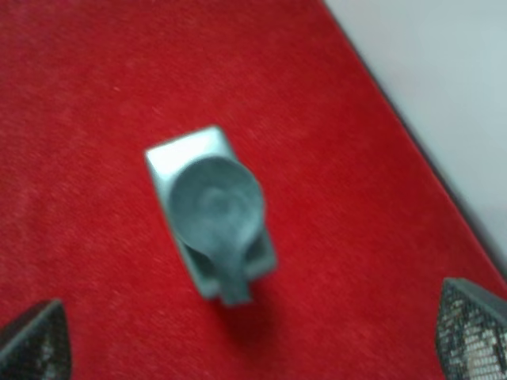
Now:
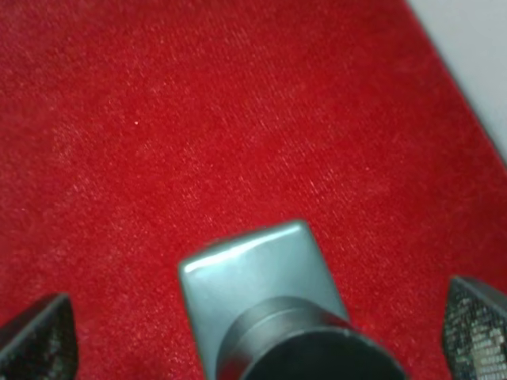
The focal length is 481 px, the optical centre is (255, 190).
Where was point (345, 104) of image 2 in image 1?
[274, 71]
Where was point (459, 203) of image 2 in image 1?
[359, 142]
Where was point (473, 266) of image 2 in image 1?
[369, 186]
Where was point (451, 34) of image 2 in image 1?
[352, 16]
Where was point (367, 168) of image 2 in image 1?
[291, 118]
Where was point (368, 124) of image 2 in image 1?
[291, 85]
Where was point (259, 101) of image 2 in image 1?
[209, 70]
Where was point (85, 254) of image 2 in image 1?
[83, 185]
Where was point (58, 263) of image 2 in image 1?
[63, 192]
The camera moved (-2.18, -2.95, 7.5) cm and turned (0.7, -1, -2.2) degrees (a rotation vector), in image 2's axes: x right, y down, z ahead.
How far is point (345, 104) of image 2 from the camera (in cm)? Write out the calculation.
Same point in image 1: (274, 71)
Lens distortion: small
Corrected for the turn = (274, 71) rotated by (-0.7, 1, 2.2) degrees = (287, 78)
Shift in x = 287 - 345 = -58 px
Pixels from centre = 287 - 255 = 32 px
Depth = (focal length × move right - pixels from centre × move ahead) / shift = (481 × (-2.18) - 32 × 7.5) / (-58) = (-1048.58 - 240) / (-58) = -1288.58 / (-58) = 22.2 cm
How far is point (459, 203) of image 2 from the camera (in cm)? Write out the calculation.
Same point in image 1: (359, 142)
Lens distortion: small
Corrected for the turn = (359, 142) rotated by (-0.7, 1, 2.2) degrees = (369, 152)
Shift in x = 369 - 459 = -90 px
Pixels from centre = 369 - 255 = 114 px
Depth = (focal length × move right - pixels from centre × move ahead) / shift = (481 × (-2.18) - 114 × 7.5) / (-90) = (-1048.58 - 855) / (-90) = -1903.58 / (-90) = 21.2 cm
